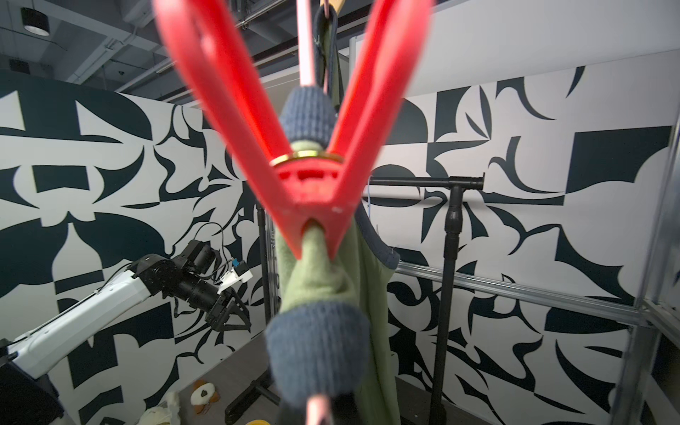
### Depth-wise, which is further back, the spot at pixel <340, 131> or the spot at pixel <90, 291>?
the spot at pixel <90, 291>

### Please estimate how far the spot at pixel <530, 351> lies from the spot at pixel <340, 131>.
89.9 centimetres

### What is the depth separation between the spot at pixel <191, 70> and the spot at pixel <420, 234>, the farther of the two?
74.8 centimetres

